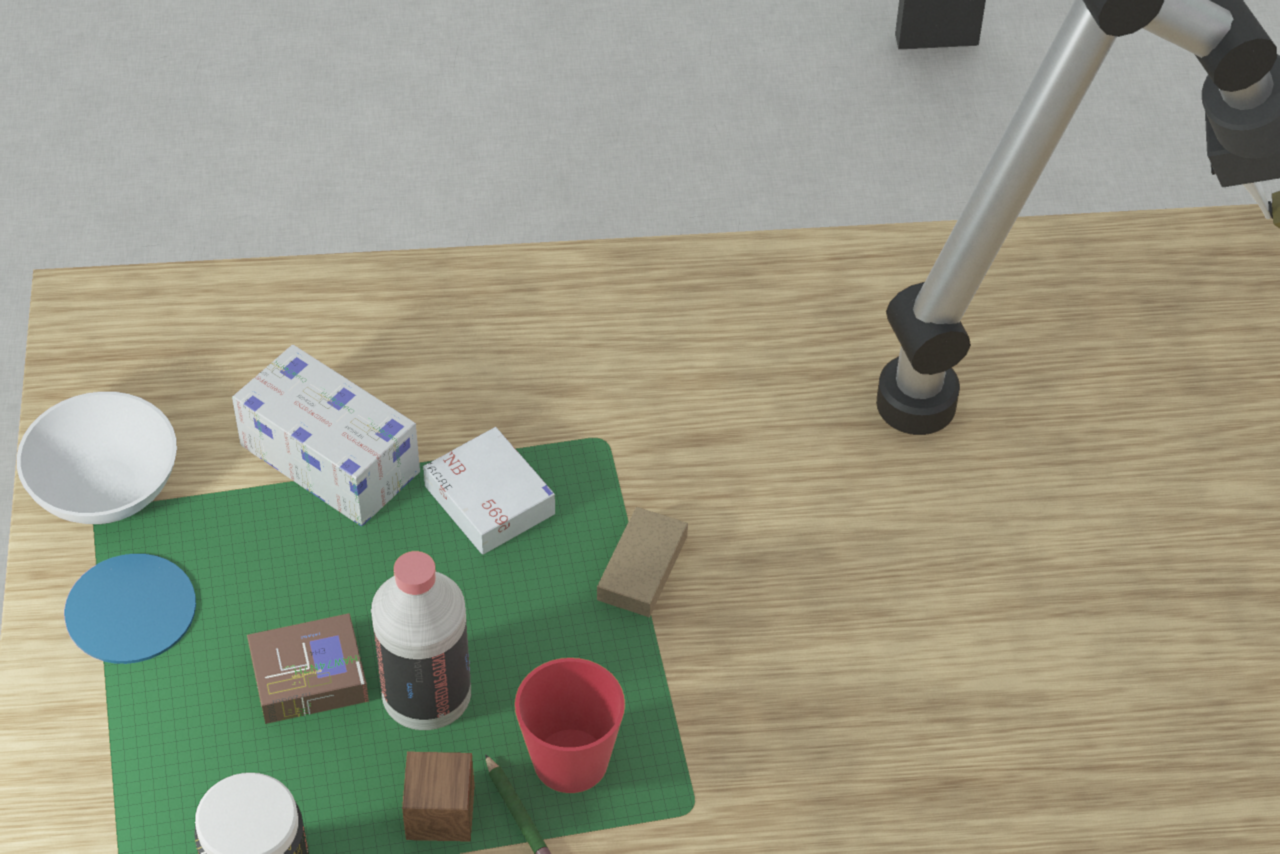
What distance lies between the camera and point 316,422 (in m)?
2.06

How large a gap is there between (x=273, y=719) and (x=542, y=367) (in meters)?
0.41

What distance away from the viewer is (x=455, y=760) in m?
1.88

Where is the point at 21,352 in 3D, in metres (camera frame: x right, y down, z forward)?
(-0.757, -0.091, 3.077)

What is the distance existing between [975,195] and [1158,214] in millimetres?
395

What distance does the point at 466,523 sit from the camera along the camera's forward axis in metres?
2.06

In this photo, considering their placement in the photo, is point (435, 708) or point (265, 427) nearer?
point (435, 708)

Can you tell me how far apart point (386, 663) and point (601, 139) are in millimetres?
1531

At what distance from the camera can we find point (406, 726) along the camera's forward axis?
1957 millimetres

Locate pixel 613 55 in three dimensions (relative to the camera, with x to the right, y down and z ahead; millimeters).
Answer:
(-36, -505, 3420)

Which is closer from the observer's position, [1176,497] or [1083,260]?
[1176,497]

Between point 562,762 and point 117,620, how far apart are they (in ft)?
1.31

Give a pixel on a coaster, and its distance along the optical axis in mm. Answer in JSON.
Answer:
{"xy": [130, 608], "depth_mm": 2018}

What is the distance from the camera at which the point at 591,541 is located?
2.07 meters

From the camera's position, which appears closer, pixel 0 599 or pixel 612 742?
pixel 612 742

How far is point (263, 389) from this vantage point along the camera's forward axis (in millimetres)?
2081

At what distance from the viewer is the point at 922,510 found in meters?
2.10

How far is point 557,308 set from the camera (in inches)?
87.80
